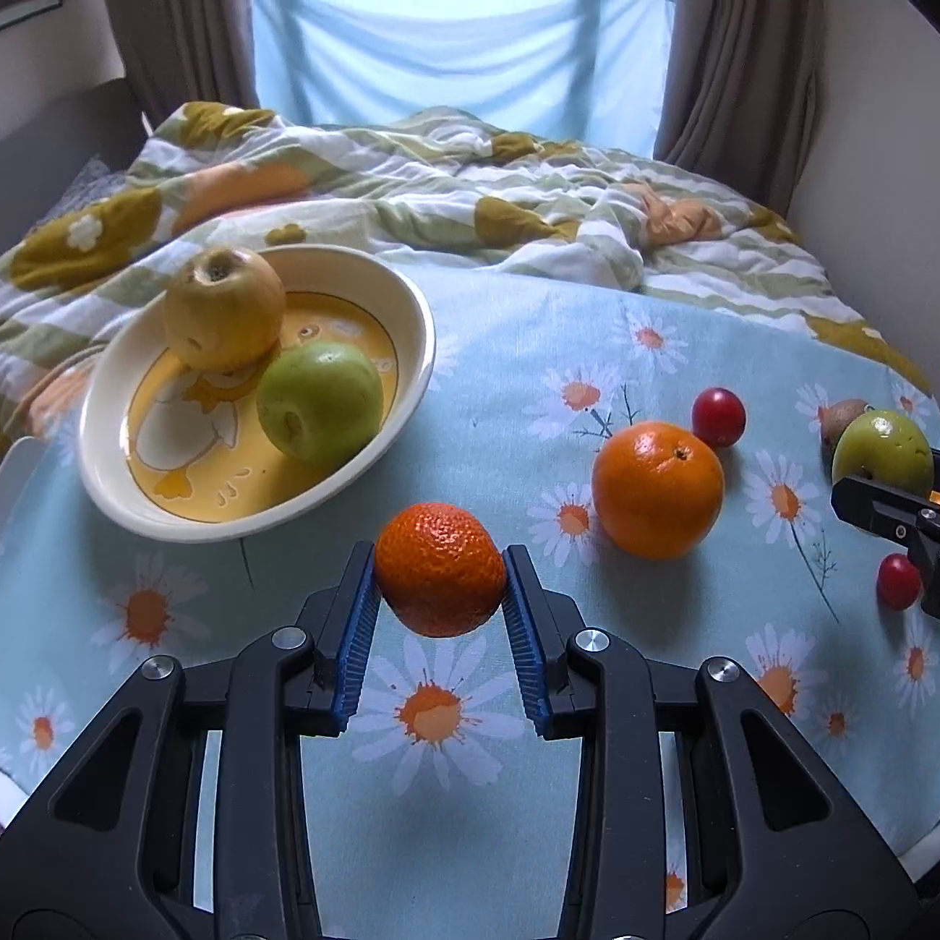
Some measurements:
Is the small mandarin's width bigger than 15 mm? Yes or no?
yes
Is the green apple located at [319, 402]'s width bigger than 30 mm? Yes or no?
yes
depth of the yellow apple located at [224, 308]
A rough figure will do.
~195 mm
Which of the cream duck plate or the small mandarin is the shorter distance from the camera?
the small mandarin
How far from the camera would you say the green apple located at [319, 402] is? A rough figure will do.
~164 mm
